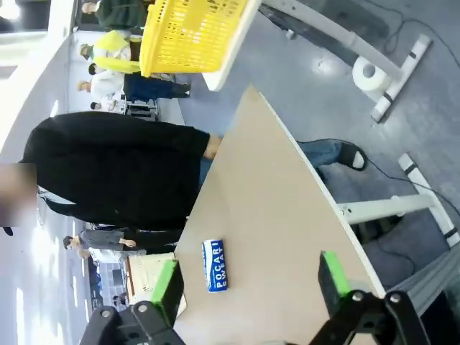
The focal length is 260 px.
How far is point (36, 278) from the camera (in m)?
3.041
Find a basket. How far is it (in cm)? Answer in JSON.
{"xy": [187, 32], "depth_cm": 52.3}
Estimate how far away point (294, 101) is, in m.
1.689
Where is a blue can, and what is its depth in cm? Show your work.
Position in the image: (211, 247)
Edge pixels: (204, 266), (225, 264)
Size in the image = sqrt((225 - 204)^2 + (266 - 264)^2) = 21 px
Physical size ≈ 5.1 cm
Distance from the camera = focal length * physical size / size in the image = 260 * 5.1 / 21 = 63.1 cm
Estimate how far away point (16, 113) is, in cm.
242.1
